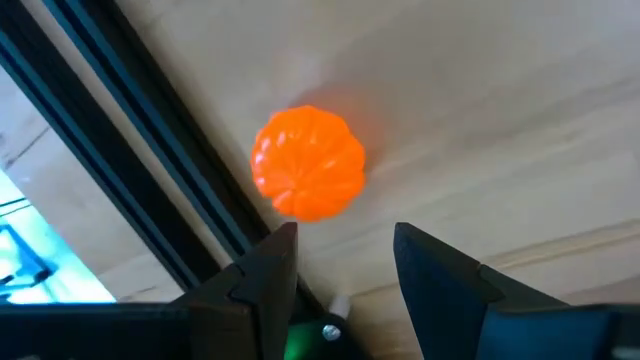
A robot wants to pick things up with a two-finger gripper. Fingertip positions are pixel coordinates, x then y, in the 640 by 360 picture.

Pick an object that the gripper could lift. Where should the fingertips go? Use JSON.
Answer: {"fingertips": [[260, 100], [375, 200]]}

